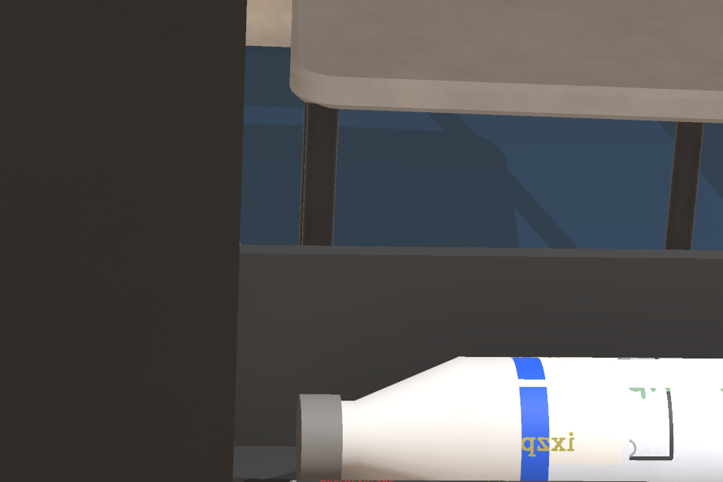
### Depth reading at the point at column 317, row 451? Roughly is fine.
roughly 0.9 m

### Could you estimate how far the point at column 304, row 83 is from the camera? Roughly is fine.
roughly 2.5 m

### What distance separates the point at column 559, row 113 from the camera? Roughly is fine.
roughly 2.5 m

### Can you tell me whether the point at column 102, row 37 or the point at column 681, row 243 is closer to the camera?
the point at column 102, row 37

### Find the distance between the point at column 127, row 174 and the camera. Roughly is fine.
roughly 0.5 m

